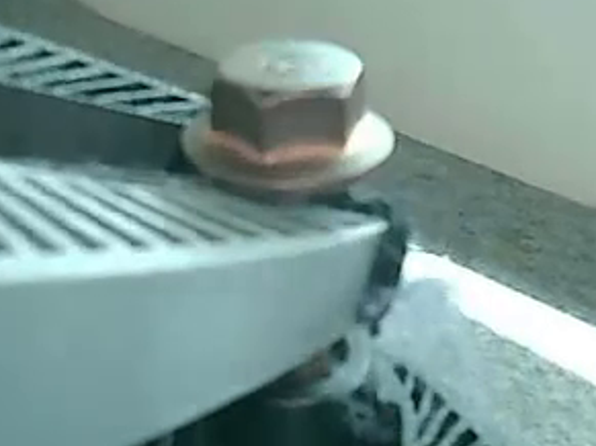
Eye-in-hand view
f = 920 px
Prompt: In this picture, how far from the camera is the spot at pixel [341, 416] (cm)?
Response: 11.2 centimetres

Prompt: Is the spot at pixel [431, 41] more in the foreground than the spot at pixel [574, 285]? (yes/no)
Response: no

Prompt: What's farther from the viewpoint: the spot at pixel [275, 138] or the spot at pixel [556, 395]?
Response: the spot at pixel [556, 395]

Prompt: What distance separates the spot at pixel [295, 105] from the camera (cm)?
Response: 9.3 centimetres

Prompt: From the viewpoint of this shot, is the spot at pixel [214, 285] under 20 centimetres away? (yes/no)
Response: yes

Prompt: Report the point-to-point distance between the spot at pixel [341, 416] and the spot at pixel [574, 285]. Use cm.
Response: 33.6 centimetres

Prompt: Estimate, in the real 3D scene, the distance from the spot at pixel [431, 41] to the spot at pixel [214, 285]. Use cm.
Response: 47.3 centimetres

